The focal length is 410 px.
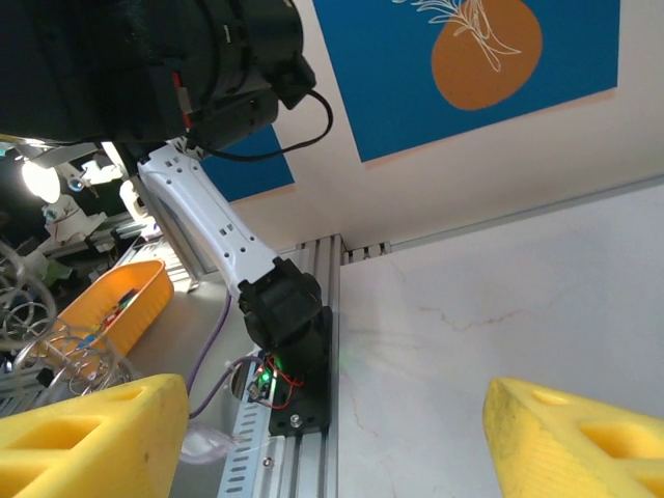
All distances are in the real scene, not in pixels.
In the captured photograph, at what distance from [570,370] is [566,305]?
0.315ft

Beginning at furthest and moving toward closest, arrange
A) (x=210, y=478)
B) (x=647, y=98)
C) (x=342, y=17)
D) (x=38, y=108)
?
1. (x=647, y=98)
2. (x=342, y=17)
3. (x=210, y=478)
4. (x=38, y=108)

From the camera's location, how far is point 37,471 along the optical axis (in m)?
0.06

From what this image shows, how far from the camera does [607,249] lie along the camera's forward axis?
0.53 meters

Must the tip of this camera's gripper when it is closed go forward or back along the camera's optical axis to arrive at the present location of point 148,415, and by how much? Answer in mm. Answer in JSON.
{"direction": "back", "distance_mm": 18}

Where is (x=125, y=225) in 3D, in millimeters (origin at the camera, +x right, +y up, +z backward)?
(-597, 68, -1182)

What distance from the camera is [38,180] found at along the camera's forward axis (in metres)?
0.94

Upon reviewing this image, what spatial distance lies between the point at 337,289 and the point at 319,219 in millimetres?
177

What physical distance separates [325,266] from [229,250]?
0.930 ft

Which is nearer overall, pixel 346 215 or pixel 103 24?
pixel 103 24

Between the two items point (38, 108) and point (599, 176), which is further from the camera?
point (599, 176)

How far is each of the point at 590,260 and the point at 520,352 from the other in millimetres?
180

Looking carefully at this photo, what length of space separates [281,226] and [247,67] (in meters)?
0.59

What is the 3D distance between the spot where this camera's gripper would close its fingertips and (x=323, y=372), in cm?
41.6

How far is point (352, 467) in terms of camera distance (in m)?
0.40

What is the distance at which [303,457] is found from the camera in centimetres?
42.3

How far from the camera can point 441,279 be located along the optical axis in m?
0.58

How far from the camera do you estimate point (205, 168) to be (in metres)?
0.72

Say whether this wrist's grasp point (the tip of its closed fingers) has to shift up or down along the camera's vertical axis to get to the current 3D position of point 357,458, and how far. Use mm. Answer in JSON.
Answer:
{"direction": "down", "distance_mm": 174}

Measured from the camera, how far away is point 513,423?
8.0 centimetres

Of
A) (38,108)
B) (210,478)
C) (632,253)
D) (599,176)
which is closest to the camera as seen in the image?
(38,108)

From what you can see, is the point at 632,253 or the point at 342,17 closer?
the point at 632,253

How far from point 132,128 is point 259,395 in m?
0.41

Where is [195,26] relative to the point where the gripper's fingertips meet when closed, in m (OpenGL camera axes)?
(-0.052, 0.118, -0.059)

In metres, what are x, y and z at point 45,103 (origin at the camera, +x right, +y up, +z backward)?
(-0.088, 0.045, -0.125)

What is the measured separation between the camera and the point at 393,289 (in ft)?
1.97

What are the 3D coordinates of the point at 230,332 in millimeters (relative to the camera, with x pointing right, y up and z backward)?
(-156, -131, -640)
